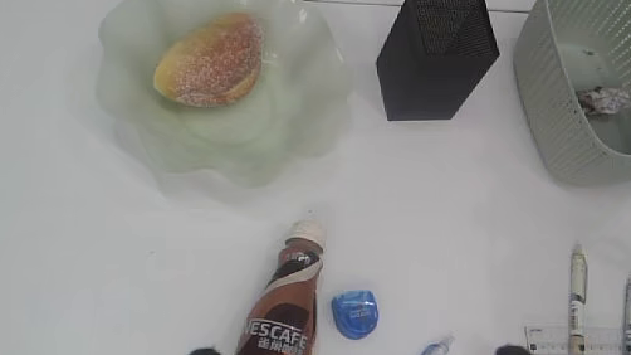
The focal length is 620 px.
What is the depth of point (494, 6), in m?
0.71
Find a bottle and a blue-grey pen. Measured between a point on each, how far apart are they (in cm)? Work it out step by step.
Bottle: pixel (275, 346), depth ≈ 45.5 cm
Blue-grey pen: pixel (435, 353), depth ≈ 53.5 cm
Offset in the image plane ≈ 13.0 cm
Depth offset = 53.5 − 45.5 = 8.0 cm
Total distance = √(offset in the image plane² + depth offset²) = √(13.0² + 8.0²) = 15.3 cm
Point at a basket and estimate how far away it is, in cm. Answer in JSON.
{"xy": [586, 38], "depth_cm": 71.1}
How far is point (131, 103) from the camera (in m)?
0.52
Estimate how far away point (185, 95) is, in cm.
52.9
